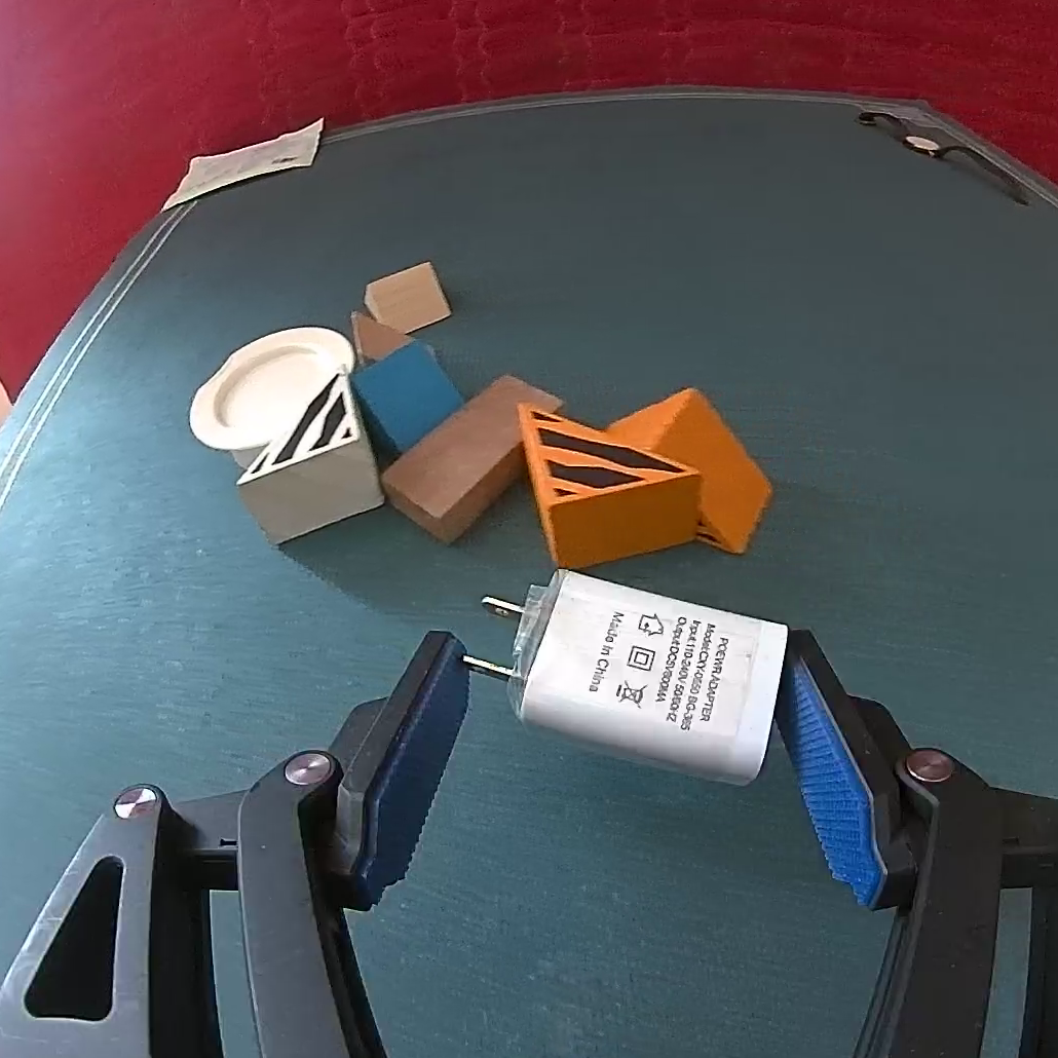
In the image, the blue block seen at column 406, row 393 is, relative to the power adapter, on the left.
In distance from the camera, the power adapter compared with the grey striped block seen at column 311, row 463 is closer.
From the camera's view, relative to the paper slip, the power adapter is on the right.
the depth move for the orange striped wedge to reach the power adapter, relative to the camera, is closer
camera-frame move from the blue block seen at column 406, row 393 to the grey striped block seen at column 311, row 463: 0.018 m left, 0.024 m down and 0.034 m back
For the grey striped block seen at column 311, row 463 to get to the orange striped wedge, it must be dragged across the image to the right.
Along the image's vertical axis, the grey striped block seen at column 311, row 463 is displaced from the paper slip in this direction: down.
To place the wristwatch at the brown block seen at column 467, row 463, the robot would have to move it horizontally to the left in the image.
